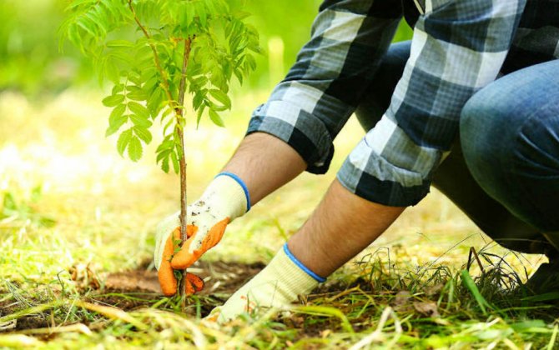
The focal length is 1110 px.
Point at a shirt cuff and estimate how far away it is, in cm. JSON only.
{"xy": [382, 187], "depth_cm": 176.0}
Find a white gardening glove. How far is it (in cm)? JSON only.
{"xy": [198, 227], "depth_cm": 187.9}
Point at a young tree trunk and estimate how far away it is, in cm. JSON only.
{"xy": [183, 161], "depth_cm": 183.7}
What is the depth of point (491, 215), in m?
2.13
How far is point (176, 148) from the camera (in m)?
1.77
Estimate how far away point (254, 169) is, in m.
2.01
